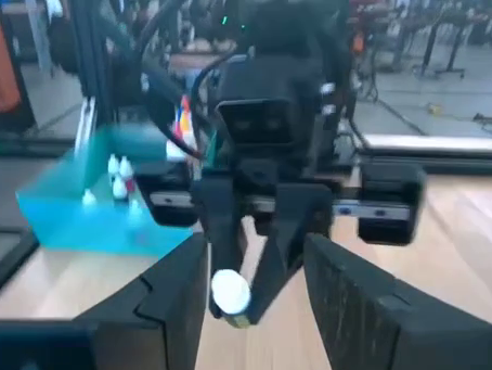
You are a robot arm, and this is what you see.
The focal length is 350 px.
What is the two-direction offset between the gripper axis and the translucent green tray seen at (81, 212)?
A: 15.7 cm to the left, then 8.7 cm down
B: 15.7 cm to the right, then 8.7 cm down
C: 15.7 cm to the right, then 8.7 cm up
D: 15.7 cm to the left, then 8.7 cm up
A
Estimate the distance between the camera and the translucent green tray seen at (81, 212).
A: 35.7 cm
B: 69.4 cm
A
